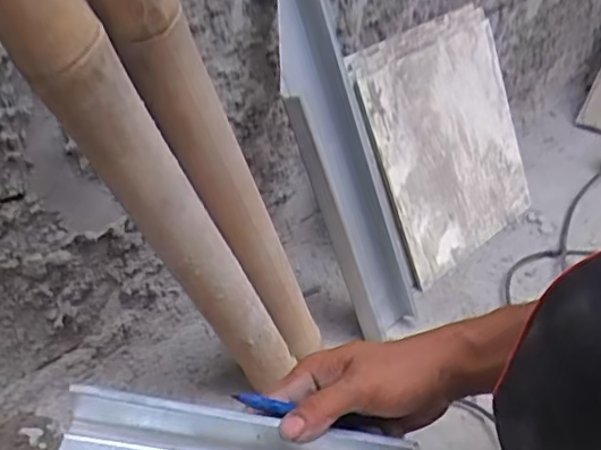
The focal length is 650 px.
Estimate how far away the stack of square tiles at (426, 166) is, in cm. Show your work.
Edge pixels: (410, 28), (480, 247)
Actual size ≈ 33.4 cm
Apparent size = sqrt((480 - 410)^2 + (247 - 28)^2) = 230 px
Depth = focal length * actual size / apparent size = 650 * 33.4 / 230 = 94.4 cm
